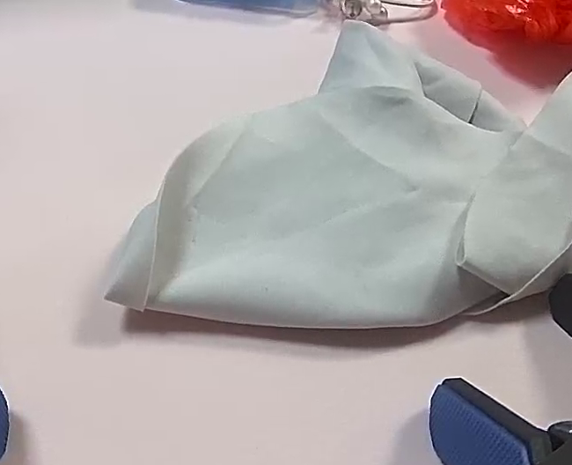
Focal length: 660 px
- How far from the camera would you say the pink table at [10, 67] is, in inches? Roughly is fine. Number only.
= 10
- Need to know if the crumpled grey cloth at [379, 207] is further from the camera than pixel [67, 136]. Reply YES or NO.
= NO.
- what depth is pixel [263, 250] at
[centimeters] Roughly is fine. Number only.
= 17
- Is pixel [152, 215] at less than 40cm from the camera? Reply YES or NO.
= YES.
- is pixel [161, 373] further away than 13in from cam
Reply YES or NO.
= NO.
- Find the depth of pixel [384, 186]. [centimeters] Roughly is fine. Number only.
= 18
